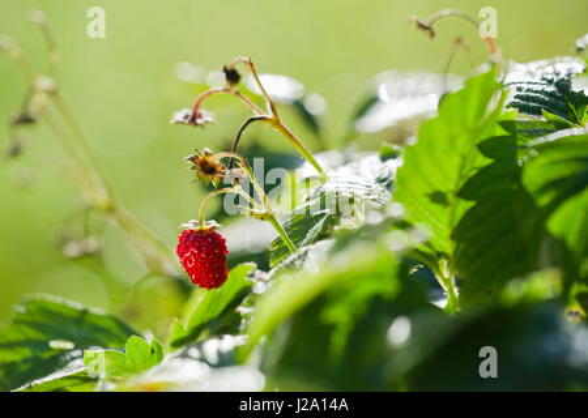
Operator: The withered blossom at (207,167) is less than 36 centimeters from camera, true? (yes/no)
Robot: yes
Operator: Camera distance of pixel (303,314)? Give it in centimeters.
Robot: 19.2
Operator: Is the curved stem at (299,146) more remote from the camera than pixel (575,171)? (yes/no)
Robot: yes
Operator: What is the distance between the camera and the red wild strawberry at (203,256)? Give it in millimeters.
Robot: 279
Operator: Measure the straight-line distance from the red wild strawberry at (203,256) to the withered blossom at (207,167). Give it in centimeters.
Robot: 2.1
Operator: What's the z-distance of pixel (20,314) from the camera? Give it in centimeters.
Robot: 30.7
